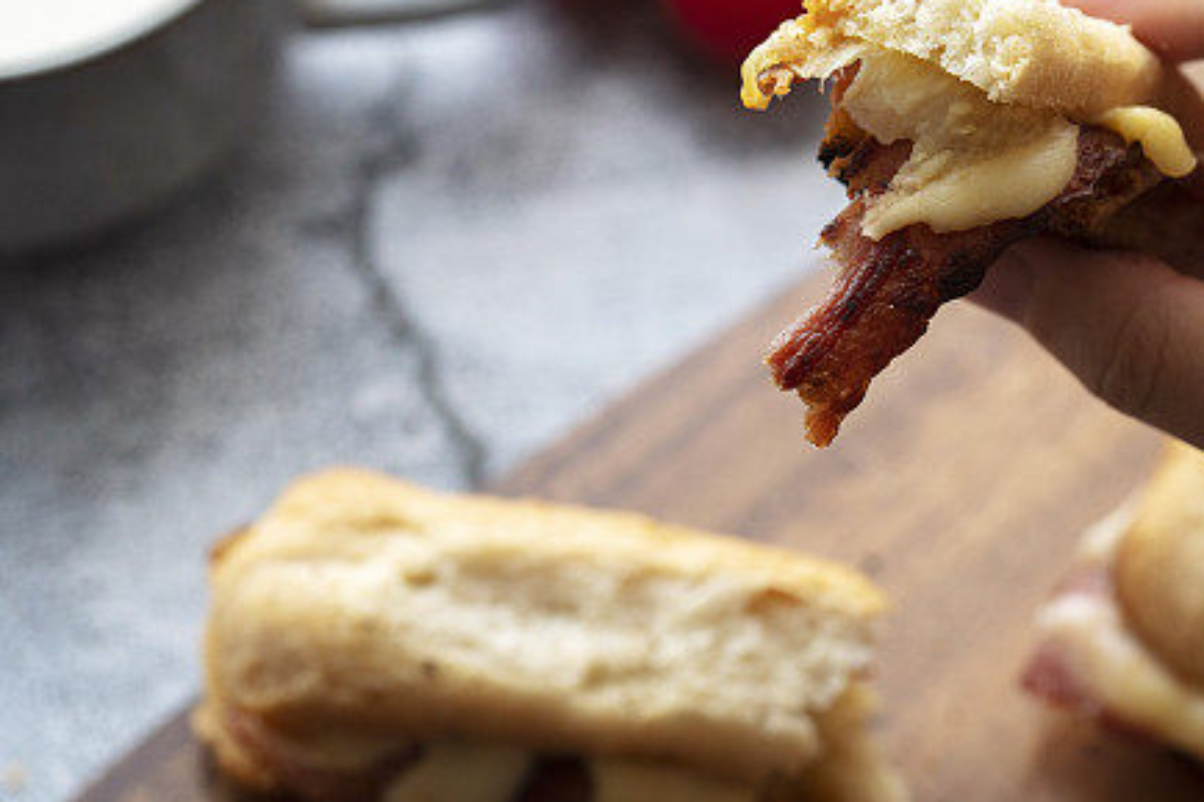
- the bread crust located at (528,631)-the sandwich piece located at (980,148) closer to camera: the sandwich piece
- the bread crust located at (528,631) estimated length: 0.09 m
